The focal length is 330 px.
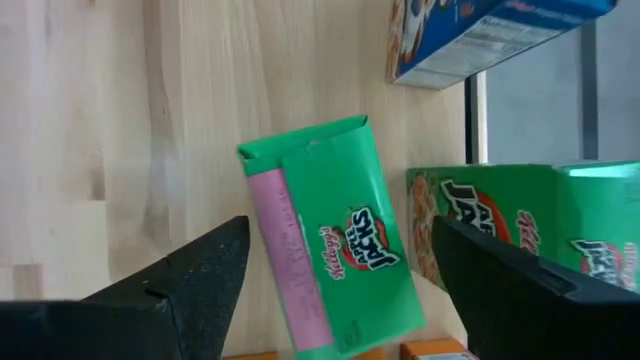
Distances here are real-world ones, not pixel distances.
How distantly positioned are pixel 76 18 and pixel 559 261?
1.050 ft

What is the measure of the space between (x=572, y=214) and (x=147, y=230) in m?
0.26

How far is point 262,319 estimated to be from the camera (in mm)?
216

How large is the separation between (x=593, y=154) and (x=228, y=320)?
1723 mm

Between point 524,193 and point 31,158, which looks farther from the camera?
point 31,158

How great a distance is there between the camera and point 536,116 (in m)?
1.30

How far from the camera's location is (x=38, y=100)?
23.0 cm

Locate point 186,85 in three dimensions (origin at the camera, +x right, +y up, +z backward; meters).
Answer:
(-0.084, 0.058, -0.206)

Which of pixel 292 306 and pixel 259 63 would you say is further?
pixel 259 63

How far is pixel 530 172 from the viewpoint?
0.12 metres

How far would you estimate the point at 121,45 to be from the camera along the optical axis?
0.780 feet

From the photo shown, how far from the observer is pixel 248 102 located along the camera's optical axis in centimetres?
21.2

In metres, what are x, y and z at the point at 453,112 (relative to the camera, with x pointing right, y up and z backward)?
(0.098, 0.047, -0.235)

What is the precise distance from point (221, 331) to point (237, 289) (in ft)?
0.04

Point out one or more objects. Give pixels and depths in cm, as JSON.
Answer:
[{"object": "green box", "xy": [335, 250], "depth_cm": 9.5}]

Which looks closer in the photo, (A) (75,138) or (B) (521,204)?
(B) (521,204)

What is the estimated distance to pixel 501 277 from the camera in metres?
0.07

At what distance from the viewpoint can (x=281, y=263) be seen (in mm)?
95
